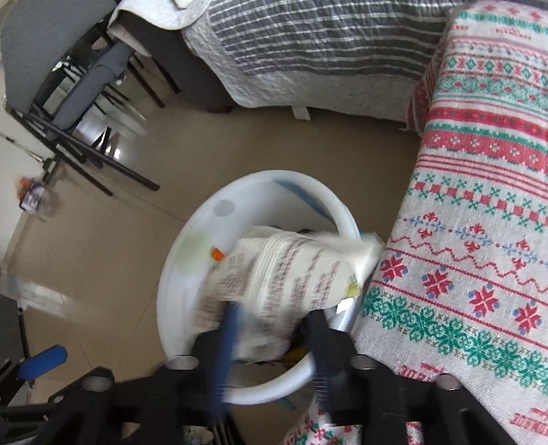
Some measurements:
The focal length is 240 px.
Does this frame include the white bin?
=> yes
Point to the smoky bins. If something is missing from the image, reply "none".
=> none
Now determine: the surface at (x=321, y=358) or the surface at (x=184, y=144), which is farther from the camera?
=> the surface at (x=184, y=144)
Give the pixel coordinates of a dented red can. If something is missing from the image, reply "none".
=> none
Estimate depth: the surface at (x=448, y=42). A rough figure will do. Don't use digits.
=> one hundred seventy-one millimetres
